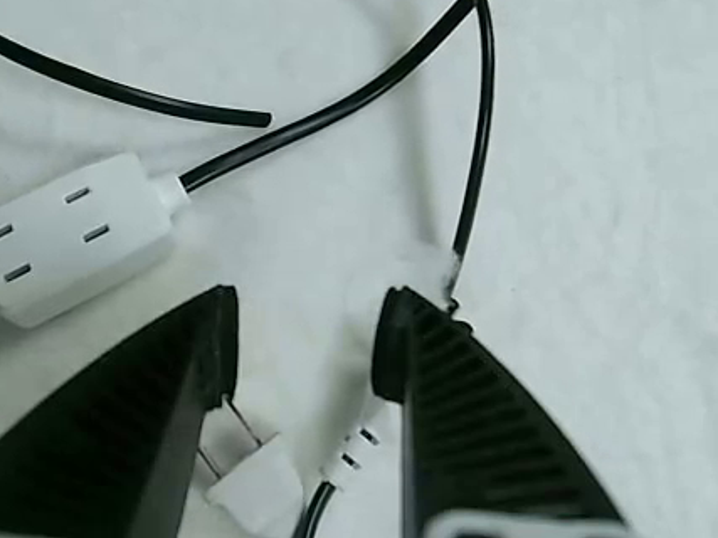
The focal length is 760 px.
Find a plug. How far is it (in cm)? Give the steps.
Location: (256, 491)
Endpoints: (230, 515), (283, 439)
Size in the image = sqrt((283 - 230)**2 + (515 - 439)**2) = 93 px
Actual size ~ 2.1 cm
Depth = focal length * actual size / size in the image = 760 * 2.1 / 93 = 17.2 cm
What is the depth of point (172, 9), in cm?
23.6
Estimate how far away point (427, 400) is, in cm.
10.6
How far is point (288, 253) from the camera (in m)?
0.210
